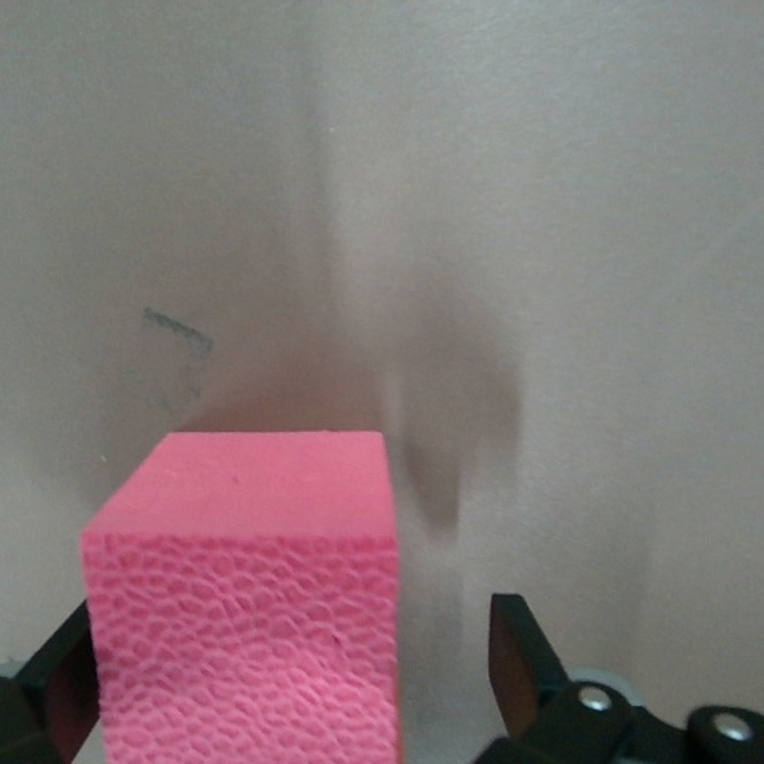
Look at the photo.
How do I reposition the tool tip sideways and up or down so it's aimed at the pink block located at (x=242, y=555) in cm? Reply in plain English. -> Aligning the claw with the pink block located at (x=242, y=555) in the gripper frame takes 0.9 cm to the left and 3.7 cm up.
